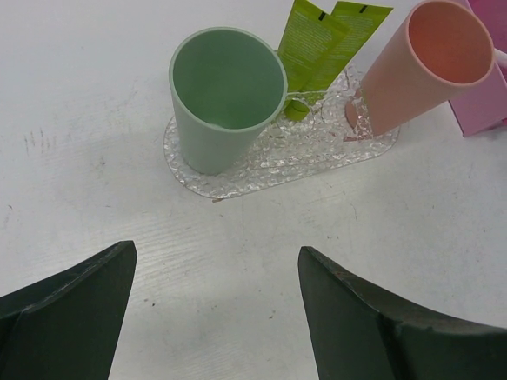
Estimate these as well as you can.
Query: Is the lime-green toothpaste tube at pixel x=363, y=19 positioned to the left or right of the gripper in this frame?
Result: From what I can see, right.
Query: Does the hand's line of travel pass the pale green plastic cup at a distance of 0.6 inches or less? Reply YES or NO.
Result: NO
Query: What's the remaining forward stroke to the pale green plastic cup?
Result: 8.0 inches more.
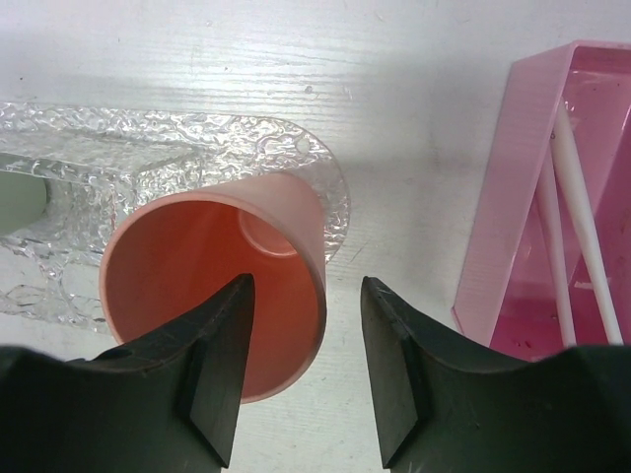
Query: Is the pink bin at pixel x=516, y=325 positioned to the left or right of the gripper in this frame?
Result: From what I can see, right.
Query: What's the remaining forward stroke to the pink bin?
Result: 1.4 inches more.
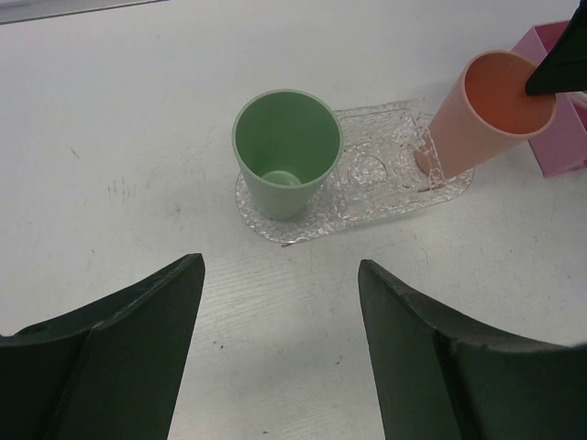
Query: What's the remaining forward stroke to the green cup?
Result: 7.9 inches more.
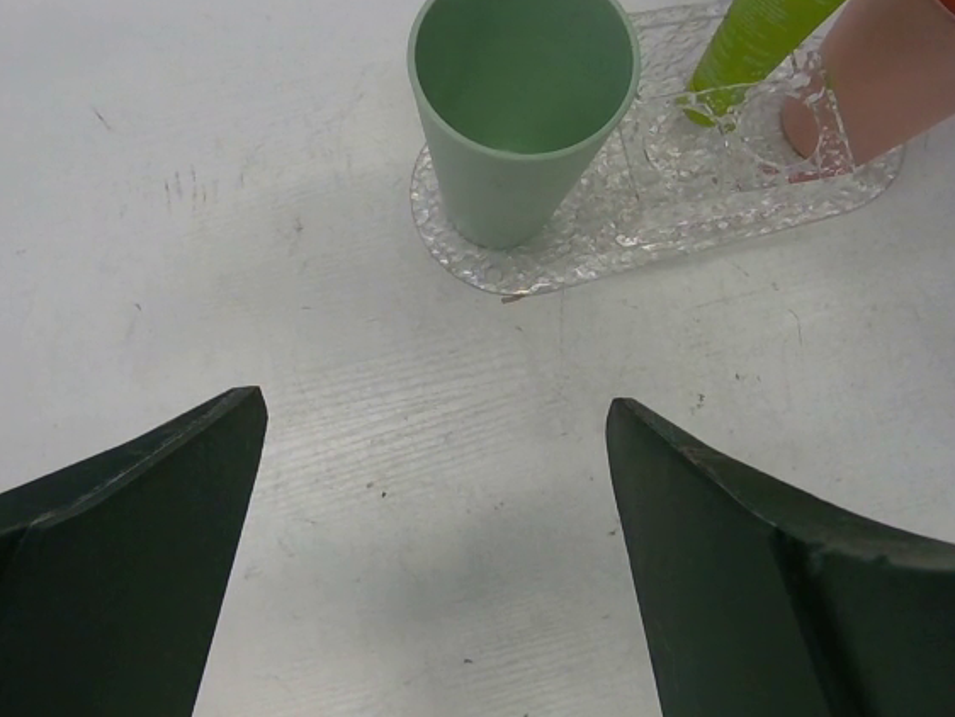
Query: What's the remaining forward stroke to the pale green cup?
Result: 8.1 inches more.
